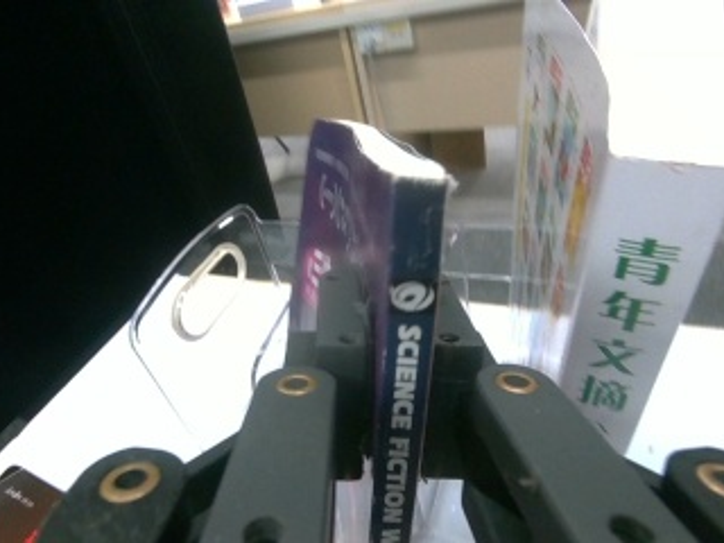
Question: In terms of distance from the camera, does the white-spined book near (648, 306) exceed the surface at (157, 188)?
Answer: no

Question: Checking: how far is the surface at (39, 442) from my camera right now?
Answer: It's roughly 40.7 cm from the lens.

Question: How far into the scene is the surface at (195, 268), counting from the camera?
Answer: Roughly 33.0 cm.

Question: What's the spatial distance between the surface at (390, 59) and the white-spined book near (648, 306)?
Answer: Straight line: 153.6 cm.

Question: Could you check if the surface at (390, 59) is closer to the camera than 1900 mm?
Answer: yes

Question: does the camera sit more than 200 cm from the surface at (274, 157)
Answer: yes

